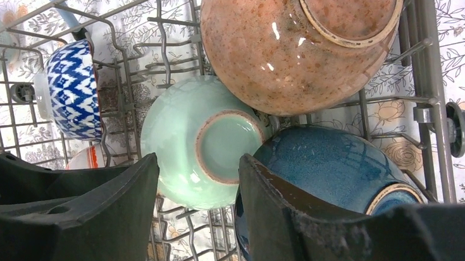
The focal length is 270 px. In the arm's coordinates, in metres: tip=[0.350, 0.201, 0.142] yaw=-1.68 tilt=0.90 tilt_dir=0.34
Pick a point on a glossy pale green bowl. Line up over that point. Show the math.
Glossy pale green bowl: pixel (203, 129)
Going straight down, the gripper lands at: (231, 147)
Error right in the image ≈ -0.016 m
Error up in the image ≈ 0.013 m
Image right, in the arm's axes = (cos(yaw), sin(yaw)) = (cos(-1.68), sin(-1.68)) = (-0.109, -0.994)
Image up, in the arm's axes = (-sin(yaw), cos(yaw)) = (0.994, -0.109)
Move = error right · image right + error up · image up = -0.016 · (-0.109, -0.994) + 0.013 · (0.994, -0.109) = (0.015, 0.014) m
Goal = tip + move = (0.350, 0.201) + (0.015, 0.014) = (0.365, 0.215) m
Distance to move = √(0.015² + 0.014²) = 0.021 m
Already lined up (within 0.02 m)? 0.021 ≥ 0.02, so no
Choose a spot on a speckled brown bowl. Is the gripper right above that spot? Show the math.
Speckled brown bowl: pixel (298, 26)
Going straight down, the gripper lands at: (231, 147)
Error right in the image ≈ 0.047 m
Error up in the image ≈ 0.070 m
Image right, in the arm's axes = (cos(yaw), sin(yaw)) = (cos(-1.68), sin(-1.68)) = (-0.109, -0.994)
Image up, in the arm's axes = (-sin(yaw), cos(yaw)) = (0.994, -0.109)
Move = error right · image right + error up · image up = 0.047 · (-0.109, -0.994) + 0.070 · (0.994, -0.109) = (0.064, -0.054) m
Goal = tip + move = (0.350, 0.201) + (0.064, -0.054) = (0.414, 0.147) m
Distance to move = √(0.064² + (-0.054)²) = 0.084 m
Lined up (within 0.02 m)? 0.084 ≥ 0.02, so no
